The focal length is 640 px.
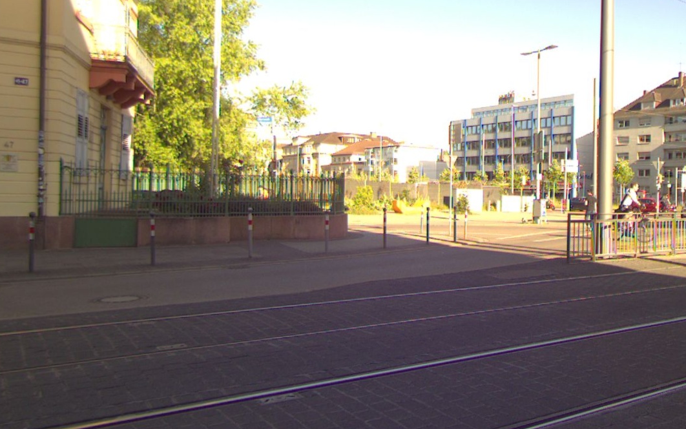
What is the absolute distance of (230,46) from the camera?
52.6 meters

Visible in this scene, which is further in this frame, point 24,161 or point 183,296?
point 24,161

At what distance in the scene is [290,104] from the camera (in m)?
61.5

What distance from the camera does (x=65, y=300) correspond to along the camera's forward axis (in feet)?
27.5

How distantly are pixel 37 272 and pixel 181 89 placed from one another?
4573 centimetres

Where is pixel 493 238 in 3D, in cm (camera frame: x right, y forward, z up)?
(442, 1829, -67)

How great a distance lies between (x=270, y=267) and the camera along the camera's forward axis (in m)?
11.6

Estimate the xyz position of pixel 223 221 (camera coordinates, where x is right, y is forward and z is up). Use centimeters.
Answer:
(-295, 1643, -15)

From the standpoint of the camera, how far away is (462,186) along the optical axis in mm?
54689

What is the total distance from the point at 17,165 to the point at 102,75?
3676 mm

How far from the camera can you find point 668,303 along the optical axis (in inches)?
296

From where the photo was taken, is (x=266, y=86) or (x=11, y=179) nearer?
(x=11, y=179)

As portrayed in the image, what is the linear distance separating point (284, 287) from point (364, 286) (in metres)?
1.09

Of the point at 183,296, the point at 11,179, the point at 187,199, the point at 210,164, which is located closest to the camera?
the point at 183,296

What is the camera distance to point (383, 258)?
1331 centimetres

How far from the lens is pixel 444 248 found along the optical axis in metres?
15.1

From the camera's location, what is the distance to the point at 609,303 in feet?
24.6

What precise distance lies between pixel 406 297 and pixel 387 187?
151 ft

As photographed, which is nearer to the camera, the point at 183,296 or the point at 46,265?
the point at 183,296

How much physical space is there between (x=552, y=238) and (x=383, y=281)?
33.5ft

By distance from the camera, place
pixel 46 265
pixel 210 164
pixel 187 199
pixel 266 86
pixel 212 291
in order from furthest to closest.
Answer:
pixel 266 86 > pixel 210 164 > pixel 187 199 > pixel 46 265 > pixel 212 291

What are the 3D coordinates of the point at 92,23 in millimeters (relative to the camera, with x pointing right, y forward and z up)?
(-6293, 16939, 4687)

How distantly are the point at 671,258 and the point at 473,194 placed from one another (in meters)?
43.3
